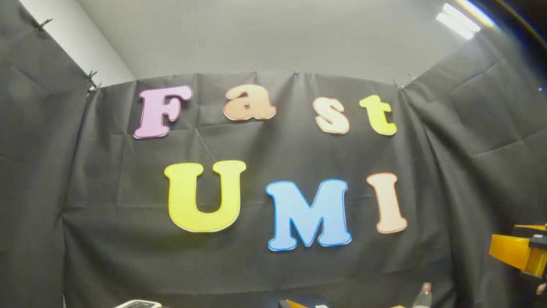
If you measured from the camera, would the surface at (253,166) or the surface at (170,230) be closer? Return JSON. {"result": "surface at (170,230)"}
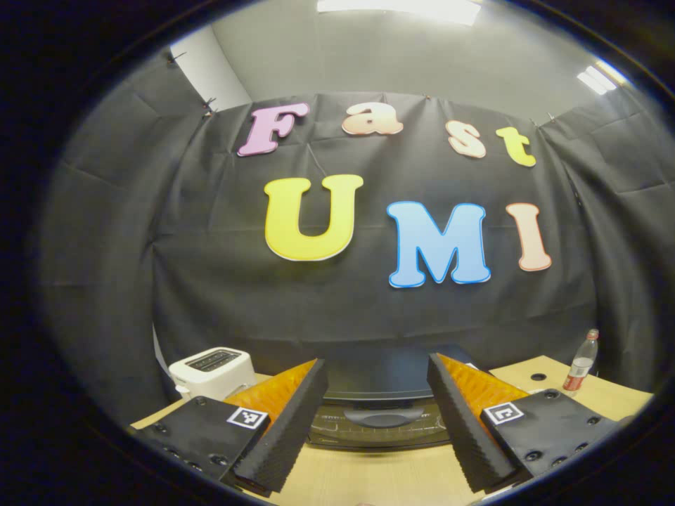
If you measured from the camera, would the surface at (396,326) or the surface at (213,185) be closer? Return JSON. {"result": "surface at (396,326)"}
